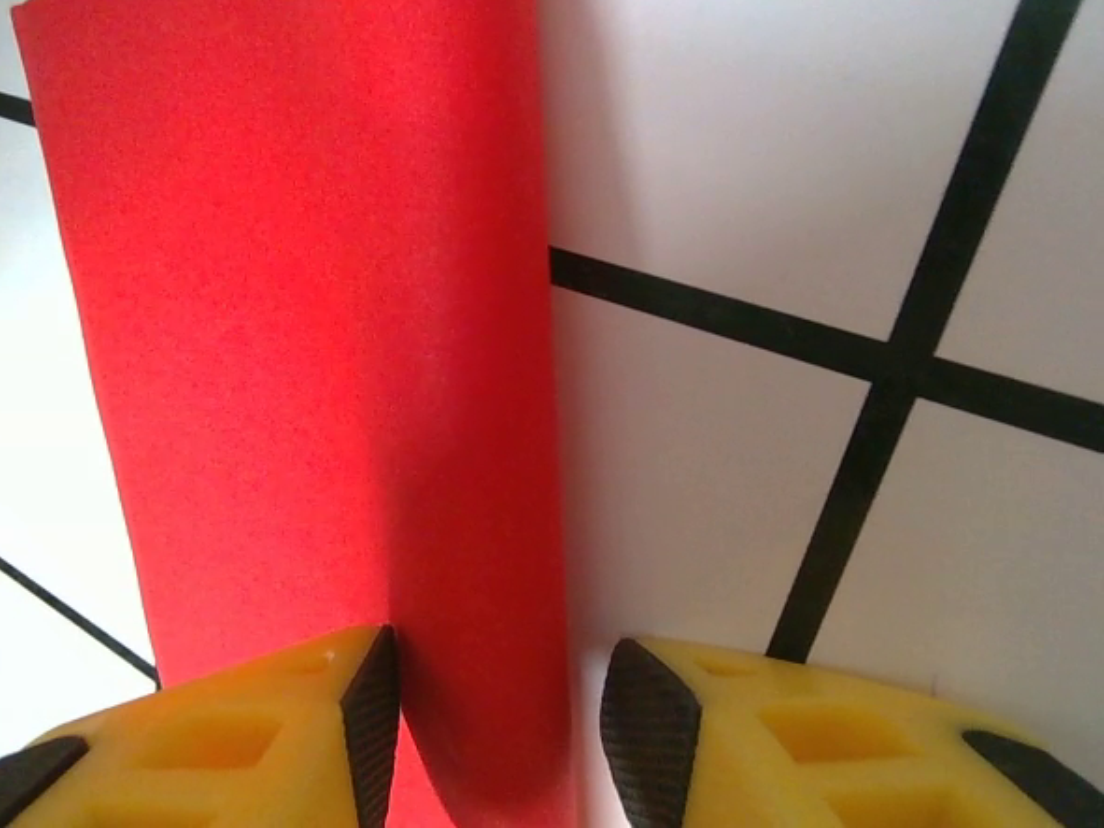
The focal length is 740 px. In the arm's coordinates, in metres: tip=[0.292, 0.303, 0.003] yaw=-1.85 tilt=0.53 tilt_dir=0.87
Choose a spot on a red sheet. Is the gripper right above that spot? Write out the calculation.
Red sheet: at (288, 118)
Where the gripper would land: (522, 659)
Error right in the picture ≈ -0.021 m
Error up in the picture ≈ 0.065 m
Picture right, in the arm's axes = (cos(yaw), sin(yaw)) = (cos(-1.85), sin(-1.85)) = (-0.276, -0.961)
Picture up, in the arm's axes = (-sin(yaw), cos(yaw)) = (0.961, -0.276)
Move = error right * picture right + error up * picture up = -0.021 * (-0.276, -0.961) + 0.065 * (0.961, -0.276) = (0.068, 0.002) m
Goal = tip + move = (0.292, 0.303) + (0.068, 0.002) = (0.360, 0.305) m
Length of the move = sqrt(0.068^2 + 0.002^2) = 0.068 m
Lined up (within 0.02 m)? 0.068 >= 0.02, so no
